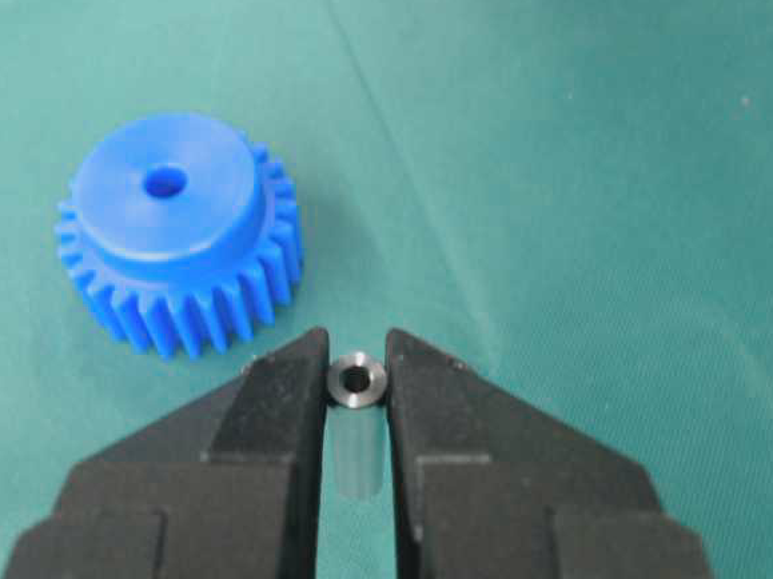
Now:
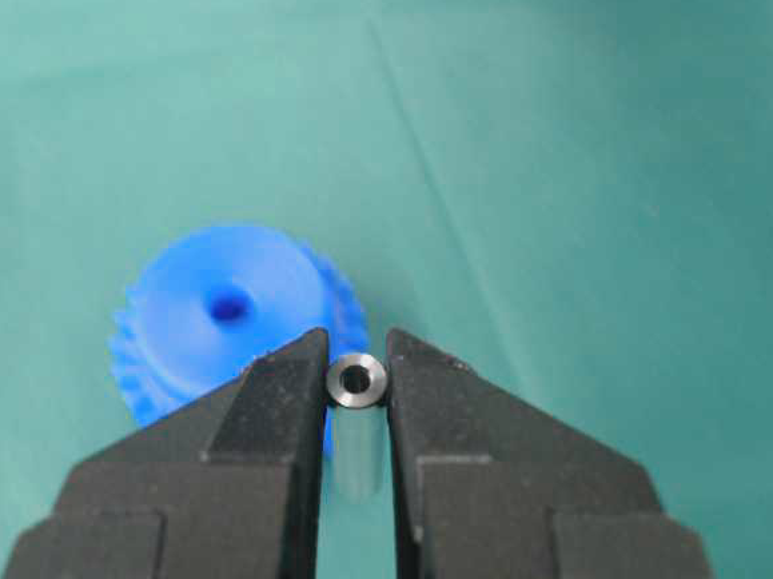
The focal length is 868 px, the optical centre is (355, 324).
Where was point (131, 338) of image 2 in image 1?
[73, 218]
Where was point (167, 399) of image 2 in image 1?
[110, 270]
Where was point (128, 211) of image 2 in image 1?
[76, 120]
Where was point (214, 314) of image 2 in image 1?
[152, 191]
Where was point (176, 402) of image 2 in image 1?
[119, 275]
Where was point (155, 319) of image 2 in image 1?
[97, 198]
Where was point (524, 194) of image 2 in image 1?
[453, 97]
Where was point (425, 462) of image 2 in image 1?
on the gripper
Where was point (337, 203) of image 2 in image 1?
[276, 109]
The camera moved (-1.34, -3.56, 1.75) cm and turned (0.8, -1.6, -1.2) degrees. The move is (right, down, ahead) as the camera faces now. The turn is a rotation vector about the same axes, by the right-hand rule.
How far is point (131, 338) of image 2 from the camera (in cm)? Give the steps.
Match in image 1: (73, 218)
Lens distortion: small
Corrected for the turn = (73, 218) rotated by (-0.8, 1.6, 1.2) degrees = (102, 226)
Parallax in y = 226 - 338 = -112 px
Pixels from centre = 226 - 324 = -98 px
Depth = (focal length × move down - pixels from centre × move ahead) / parallax = (868 × (-3.56) - (-98) × 1.75) / (-112) = (-3090.08 - (-171.5)) / (-112) = -2918.58 / (-112) = 26.1 cm
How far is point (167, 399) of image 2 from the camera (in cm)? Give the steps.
Match in image 1: (110, 270)
Lens distortion: small
Corrected for the turn = (110, 270) rotated by (-0.8, 1.6, 1.2) degrees = (137, 278)
Parallax in y = 278 - 399 = -121 px
Pixels from centre = 278 - 324 = -46 px
Depth = (focal length × move down - pixels from centre × move ahead) / parallax = (868 × (-3.56) - (-46) × 1.75) / (-121) = (-3090.08 - (-80.5)) / (-121) = -3009.58 / (-121) = 24.9 cm
